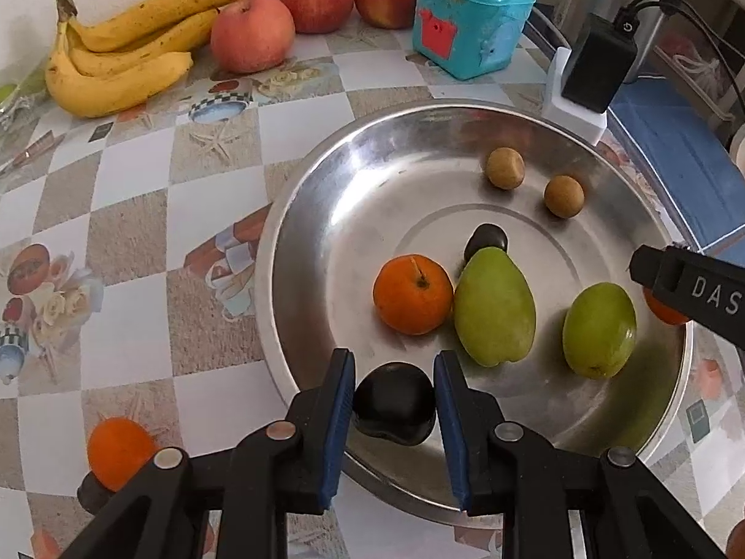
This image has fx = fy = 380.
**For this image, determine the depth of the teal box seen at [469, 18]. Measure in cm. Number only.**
23.5

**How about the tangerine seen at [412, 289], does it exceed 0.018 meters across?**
Yes.

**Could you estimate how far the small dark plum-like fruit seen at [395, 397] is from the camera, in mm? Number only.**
111

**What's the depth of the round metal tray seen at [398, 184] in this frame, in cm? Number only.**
22.4

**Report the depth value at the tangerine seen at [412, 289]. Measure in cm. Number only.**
16.4

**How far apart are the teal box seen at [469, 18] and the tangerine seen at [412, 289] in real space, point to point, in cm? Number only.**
21.1

